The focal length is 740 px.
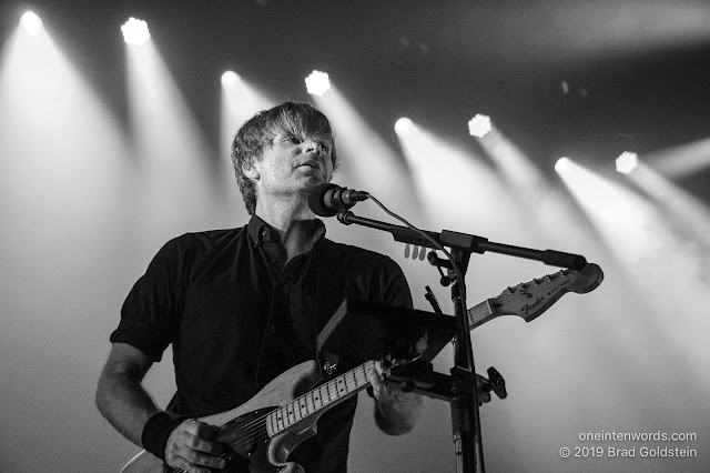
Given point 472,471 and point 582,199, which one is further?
point 582,199

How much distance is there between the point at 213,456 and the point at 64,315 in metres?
3.14

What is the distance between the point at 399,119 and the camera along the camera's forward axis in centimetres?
683

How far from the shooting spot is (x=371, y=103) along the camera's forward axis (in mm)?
6734

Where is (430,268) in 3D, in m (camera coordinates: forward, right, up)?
(6.17, 0.64, -0.27)

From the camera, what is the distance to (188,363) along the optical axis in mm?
2998

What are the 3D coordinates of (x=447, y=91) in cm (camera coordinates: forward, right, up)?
(679, 85, 134)

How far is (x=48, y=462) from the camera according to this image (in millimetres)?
4902

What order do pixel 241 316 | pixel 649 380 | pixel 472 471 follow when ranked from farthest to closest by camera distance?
pixel 649 380, pixel 241 316, pixel 472 471

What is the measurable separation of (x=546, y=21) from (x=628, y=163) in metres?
1.51

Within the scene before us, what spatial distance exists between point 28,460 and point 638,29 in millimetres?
5883

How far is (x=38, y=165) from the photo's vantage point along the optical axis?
559 centimetres

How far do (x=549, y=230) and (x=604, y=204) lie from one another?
0.62 m

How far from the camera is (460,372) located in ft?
5.96

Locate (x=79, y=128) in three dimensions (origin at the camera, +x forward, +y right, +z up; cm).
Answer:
(584, -219, 86)

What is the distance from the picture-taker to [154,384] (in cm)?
528

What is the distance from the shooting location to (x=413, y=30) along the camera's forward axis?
6.63 m

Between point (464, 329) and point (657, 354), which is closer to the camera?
point (464, 329)

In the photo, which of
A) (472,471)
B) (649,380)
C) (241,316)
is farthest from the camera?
(649,380)

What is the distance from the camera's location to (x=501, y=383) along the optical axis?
5.98 ft

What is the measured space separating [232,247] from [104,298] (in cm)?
238

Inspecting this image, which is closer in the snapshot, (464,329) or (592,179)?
(464,329)

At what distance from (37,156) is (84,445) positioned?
2.21 meters
